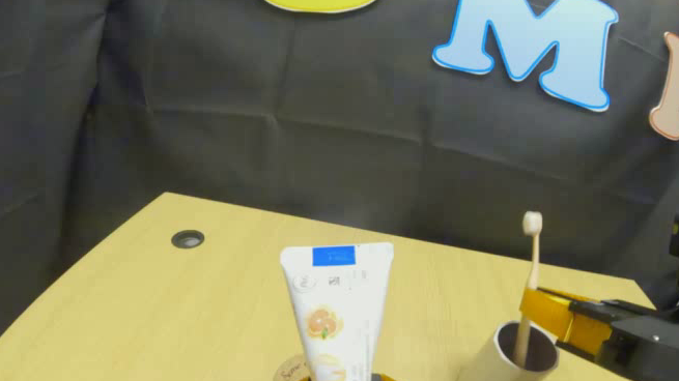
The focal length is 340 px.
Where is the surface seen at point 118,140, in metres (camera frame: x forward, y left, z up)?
(0.766, 0.605, 0.183)

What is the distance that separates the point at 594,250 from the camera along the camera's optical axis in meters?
0.715

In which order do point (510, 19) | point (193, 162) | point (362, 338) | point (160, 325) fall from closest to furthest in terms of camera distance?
1. point (362, 338)
2. point (160, 325)
3. point (510, 19)
4. point (193, 162)

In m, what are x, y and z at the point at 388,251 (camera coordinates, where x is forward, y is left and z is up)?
(0.112, -0.017, -0.024)

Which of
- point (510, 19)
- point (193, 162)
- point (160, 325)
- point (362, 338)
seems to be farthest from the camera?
point (193, 162)

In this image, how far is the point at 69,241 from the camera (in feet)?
2.441

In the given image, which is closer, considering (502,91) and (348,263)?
(348,263)

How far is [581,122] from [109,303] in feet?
3.209

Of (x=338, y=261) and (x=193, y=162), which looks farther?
(x=193, y=162)

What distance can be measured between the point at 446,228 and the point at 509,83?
0.414 m

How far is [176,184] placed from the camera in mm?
800

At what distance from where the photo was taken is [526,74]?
23.80 inches

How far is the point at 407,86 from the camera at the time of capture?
664 millimetres

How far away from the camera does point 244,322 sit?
38.6cm

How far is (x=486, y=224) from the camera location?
740mm

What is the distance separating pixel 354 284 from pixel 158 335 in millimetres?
354

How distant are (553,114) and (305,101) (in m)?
0.553

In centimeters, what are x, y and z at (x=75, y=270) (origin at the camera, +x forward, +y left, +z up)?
(38.9, 42.2, -12.3)

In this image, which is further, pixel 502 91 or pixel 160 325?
pixel 502 91

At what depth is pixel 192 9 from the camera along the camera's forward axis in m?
0.634

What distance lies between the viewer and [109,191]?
82.5 cm

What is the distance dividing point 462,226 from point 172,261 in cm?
63.0

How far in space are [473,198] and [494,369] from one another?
522mm
